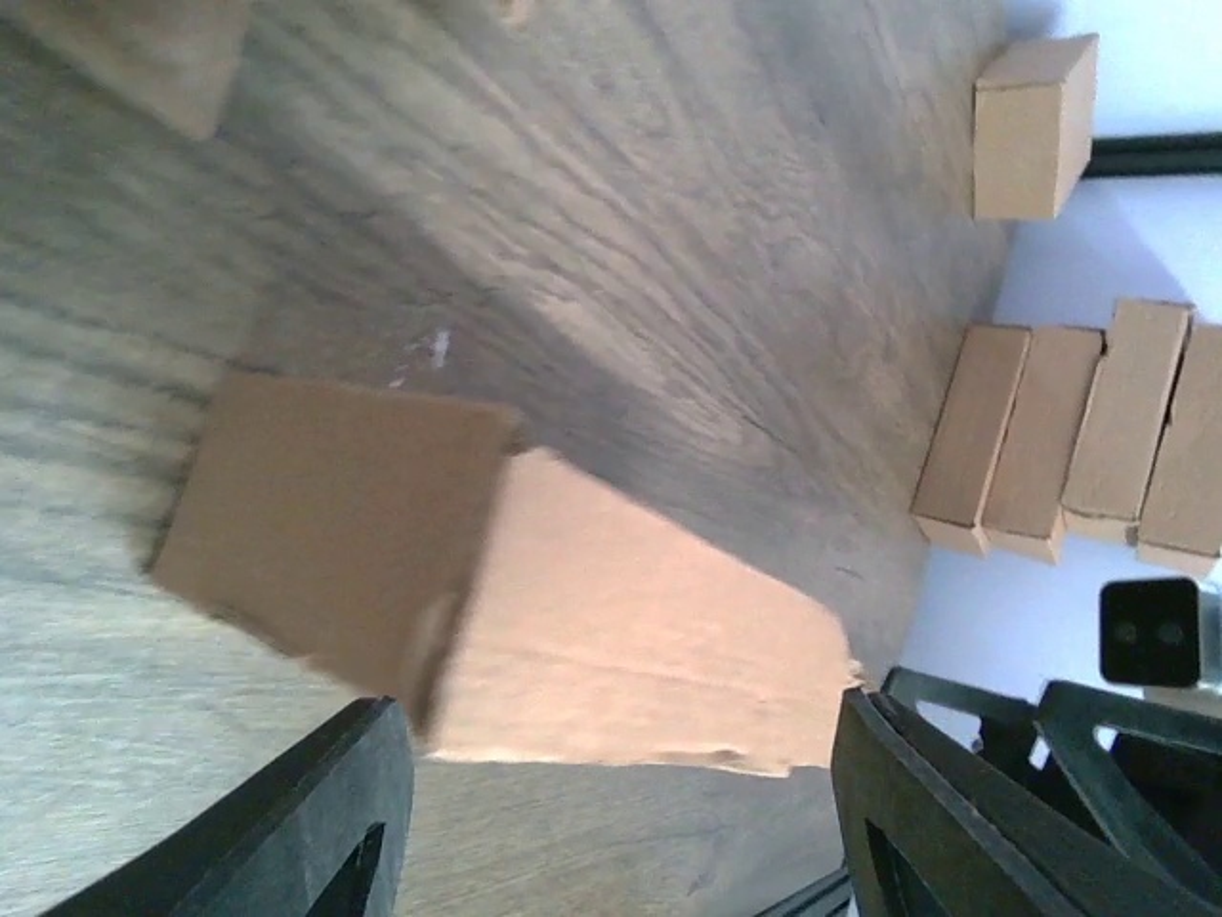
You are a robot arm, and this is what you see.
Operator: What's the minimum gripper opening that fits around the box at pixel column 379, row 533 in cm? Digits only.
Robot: 5.3
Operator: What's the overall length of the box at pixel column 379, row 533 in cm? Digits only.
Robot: 17.0
